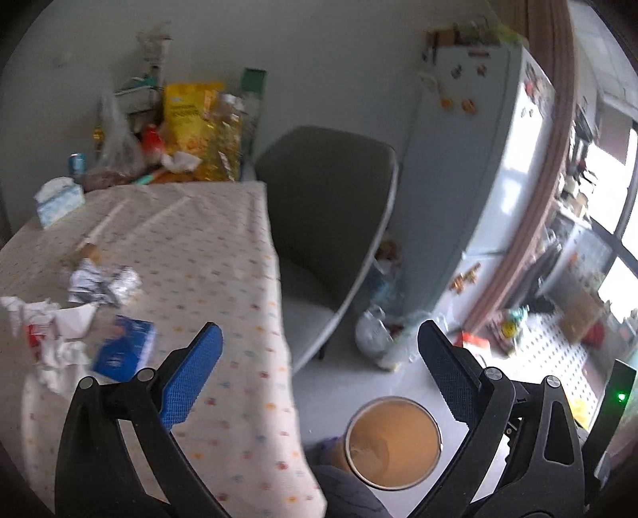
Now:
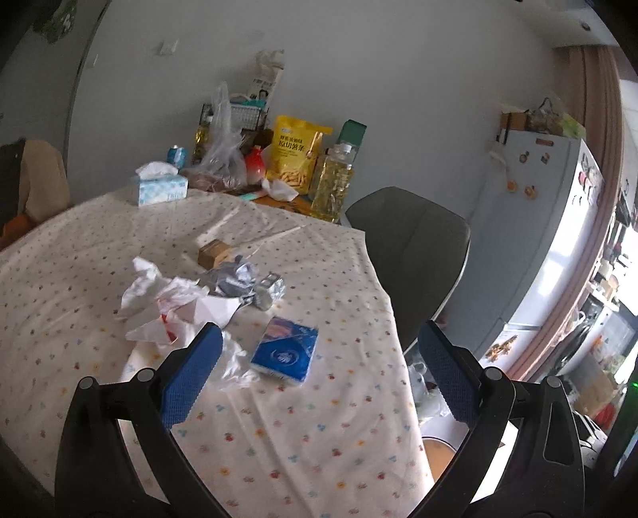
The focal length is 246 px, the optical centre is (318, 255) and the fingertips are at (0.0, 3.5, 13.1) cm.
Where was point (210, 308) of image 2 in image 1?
[68, 321]
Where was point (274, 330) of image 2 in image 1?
[112, 332]
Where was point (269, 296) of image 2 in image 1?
[113, 293]
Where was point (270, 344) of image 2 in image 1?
[106, 348]
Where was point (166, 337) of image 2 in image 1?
[33, 359]
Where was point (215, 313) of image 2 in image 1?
[73, 324]
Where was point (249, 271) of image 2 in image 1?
[90, 274]
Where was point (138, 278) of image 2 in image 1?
[9, 313]
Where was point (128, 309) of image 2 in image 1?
[18, 339]
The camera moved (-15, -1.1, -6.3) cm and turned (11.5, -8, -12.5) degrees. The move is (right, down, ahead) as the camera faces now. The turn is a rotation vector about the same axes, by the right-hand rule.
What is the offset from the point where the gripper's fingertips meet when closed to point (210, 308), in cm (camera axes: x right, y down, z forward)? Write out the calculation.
In image 1: (68, 321)
Lens distortion: too large to triangulate
Depth ≈ 24.2 cm
Right of the camera ≈ -11.6 cm
Down from the camera ≈ 5.8 cm
Offset = (right, down, depth) - fingertips = (-11.6, 5.8, 24.2) - (0.0, 3.5, 13.1) = (-11.6, 2.3, 11.1) cm
Between the fingers? no
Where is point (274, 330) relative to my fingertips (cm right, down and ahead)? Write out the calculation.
In image 1: (112, 332)
Lens distortion: too large to triangulate
Depth ≈ 24.6 cm
Right of the camera ≈ -4.6 cm
Down from the camera ≈ 7.9 cm
Offset = (right, down, depth) - fingertips = (-4.6, 7.9, 24.6) - (0.0, 3.5, 13.1) = (-4.6, 4.4, 11.5) cm
Between the fingers? no
